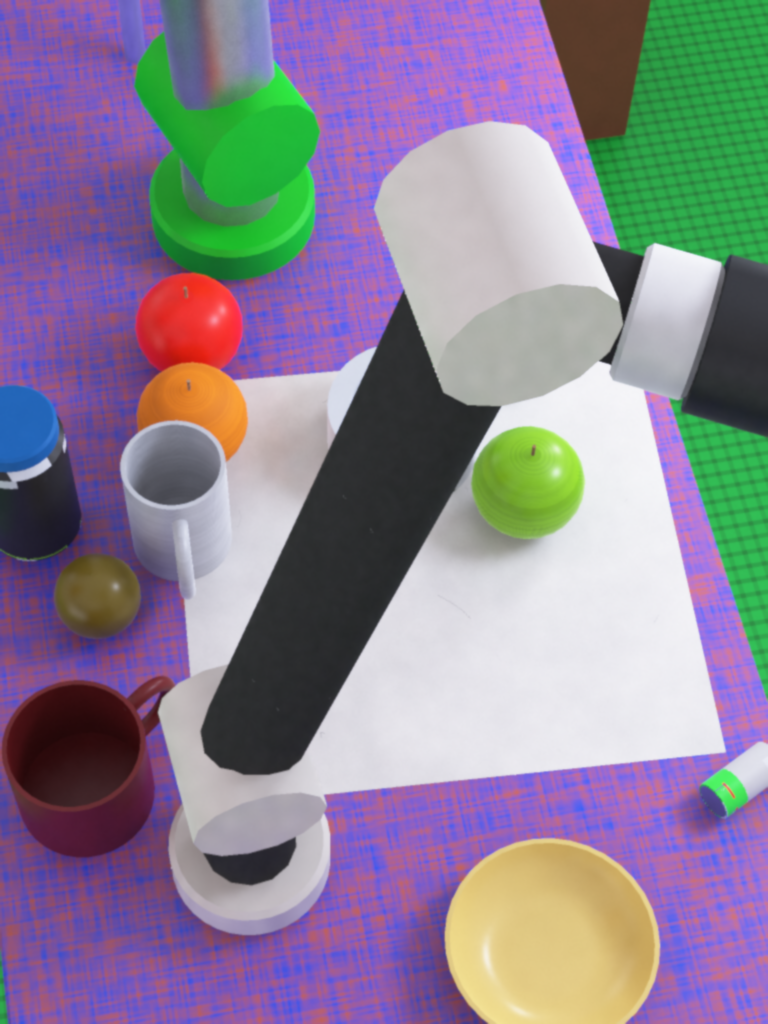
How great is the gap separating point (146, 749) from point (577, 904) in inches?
11.18

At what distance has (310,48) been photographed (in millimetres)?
1596

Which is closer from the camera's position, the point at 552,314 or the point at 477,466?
the point at 552,314

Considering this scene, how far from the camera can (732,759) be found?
1286 mm

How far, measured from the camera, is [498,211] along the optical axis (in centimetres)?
74.5

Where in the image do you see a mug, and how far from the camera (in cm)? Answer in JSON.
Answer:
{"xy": [177, 478], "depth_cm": 135.2}

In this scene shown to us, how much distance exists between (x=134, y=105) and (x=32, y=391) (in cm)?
38.4

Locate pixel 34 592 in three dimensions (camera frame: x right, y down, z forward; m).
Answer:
(-0.236, 0.054, 1.337)

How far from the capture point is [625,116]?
2.750m

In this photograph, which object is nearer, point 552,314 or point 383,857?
point 552,314

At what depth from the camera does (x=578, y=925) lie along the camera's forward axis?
122.2cm

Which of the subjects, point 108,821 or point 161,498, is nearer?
point 108,821

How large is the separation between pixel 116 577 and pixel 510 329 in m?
0.594

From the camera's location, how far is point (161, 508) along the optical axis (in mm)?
1262

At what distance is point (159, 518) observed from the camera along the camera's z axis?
50.11 inches

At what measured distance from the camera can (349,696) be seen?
1302 millimetres

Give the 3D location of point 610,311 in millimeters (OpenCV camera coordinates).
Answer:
(86, -76, 754)

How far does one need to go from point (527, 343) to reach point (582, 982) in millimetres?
573
